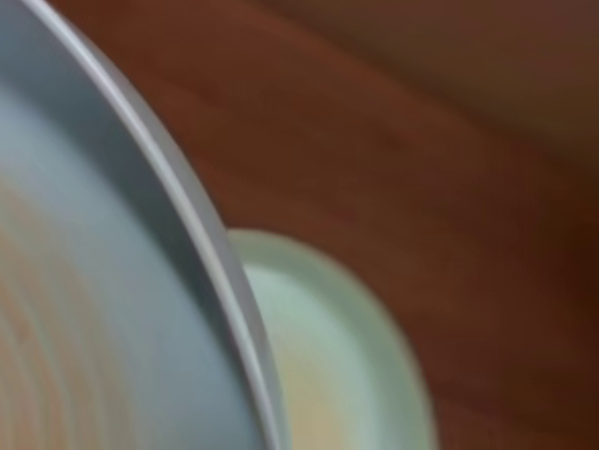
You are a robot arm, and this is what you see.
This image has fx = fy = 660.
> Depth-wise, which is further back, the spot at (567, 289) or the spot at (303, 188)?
The spot at (567, 289).
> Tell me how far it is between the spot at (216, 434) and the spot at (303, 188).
~28.9cm.
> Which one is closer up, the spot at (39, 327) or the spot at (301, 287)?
The spot at (39, 327).
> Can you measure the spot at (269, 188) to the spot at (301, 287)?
~7.5cm.
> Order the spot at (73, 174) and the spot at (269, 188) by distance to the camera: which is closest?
The spot at (73, 174).
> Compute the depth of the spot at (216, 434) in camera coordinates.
~10.1cm.
